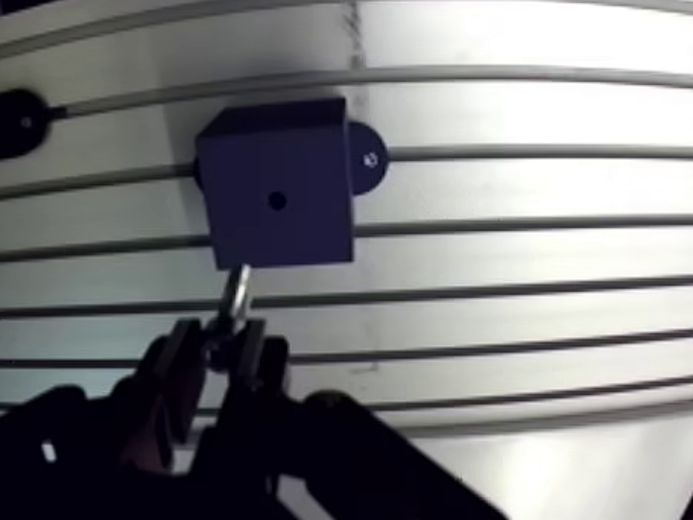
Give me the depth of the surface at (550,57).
That's 0.322 m.
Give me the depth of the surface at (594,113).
That's 0.337 m.
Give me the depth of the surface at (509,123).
That's 0.342 m.
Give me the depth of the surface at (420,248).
That's 0.384 m.
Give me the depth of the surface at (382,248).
That's 0.384 m.
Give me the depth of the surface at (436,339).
That's 0.416 m.
